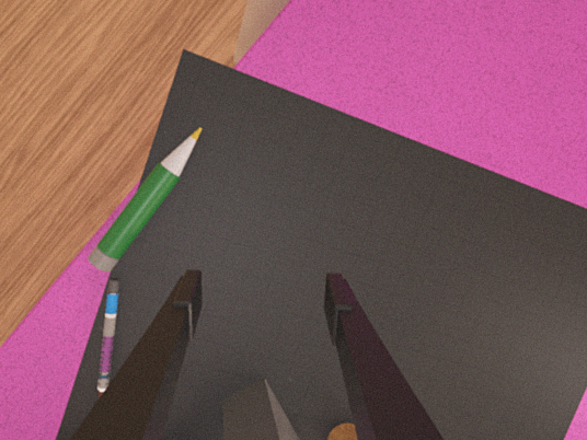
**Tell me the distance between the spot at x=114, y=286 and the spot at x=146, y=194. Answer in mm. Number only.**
75

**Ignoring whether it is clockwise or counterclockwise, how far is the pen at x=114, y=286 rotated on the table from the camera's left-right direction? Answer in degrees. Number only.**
81

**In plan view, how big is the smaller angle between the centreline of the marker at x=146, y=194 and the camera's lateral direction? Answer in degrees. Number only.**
52

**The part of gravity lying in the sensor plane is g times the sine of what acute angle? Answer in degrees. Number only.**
14

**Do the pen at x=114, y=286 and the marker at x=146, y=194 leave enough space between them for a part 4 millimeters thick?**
yes

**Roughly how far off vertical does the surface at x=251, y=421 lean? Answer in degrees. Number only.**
0

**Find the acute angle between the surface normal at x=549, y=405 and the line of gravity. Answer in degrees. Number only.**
0

